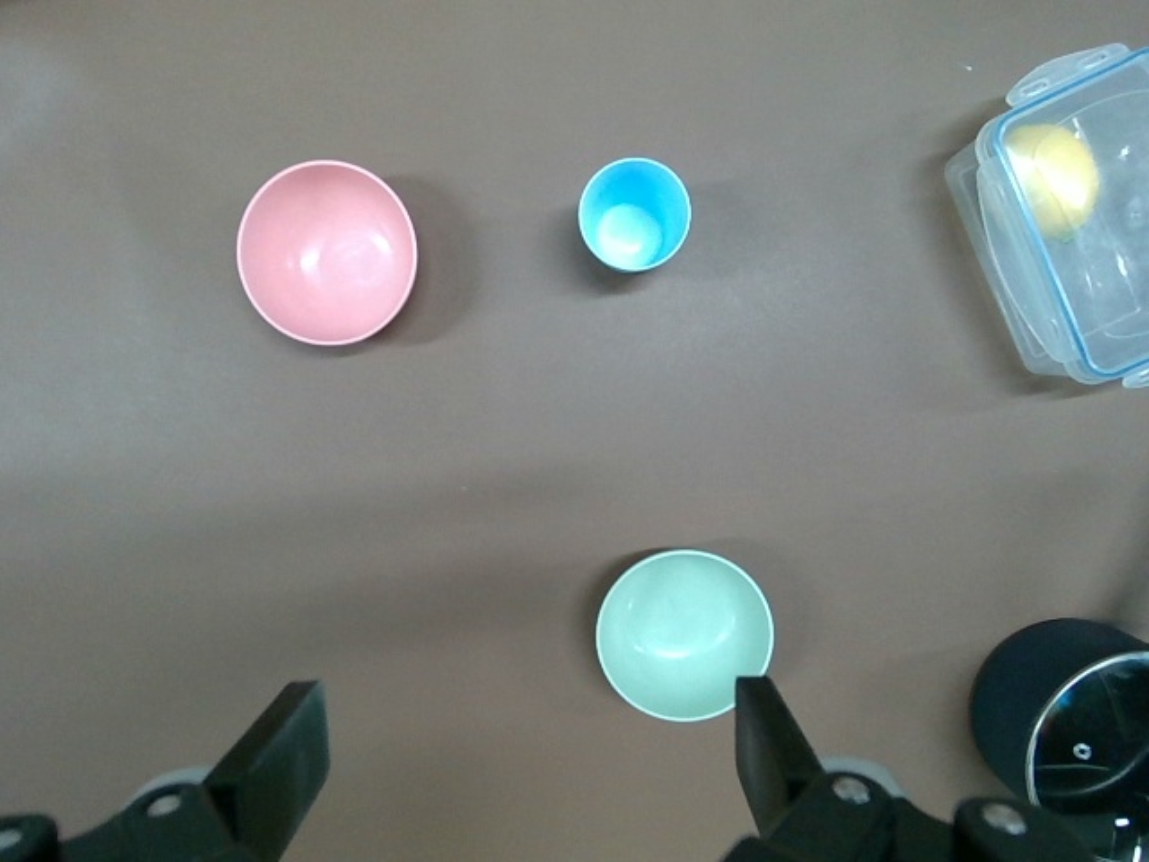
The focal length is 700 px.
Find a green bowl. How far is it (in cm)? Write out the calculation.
Position in the image: (684, 618)
Endpoints: (623, 697), (743, 571)
Size in the image = √((743 - 623)² + (697 - 571)²) = 174 px
True size ≈ 13.8 cm
Distance from the camera = focal length × true size / size in the image = 700 × 13.8 / 174 = 55.5 cm
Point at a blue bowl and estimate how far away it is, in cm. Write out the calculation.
Position in the image: (636, 202)
Endpoints: (634, 158), (634, 272)
Size in the image = 272 - 158 = 114 px
True size ≈ 8.6 cm
Distance from the camera = focal length × true size / size in the image = 700 × 8.6 / 114 = 52.8 cm
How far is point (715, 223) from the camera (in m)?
0.549
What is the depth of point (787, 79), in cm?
53.7
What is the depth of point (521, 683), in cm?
59.0
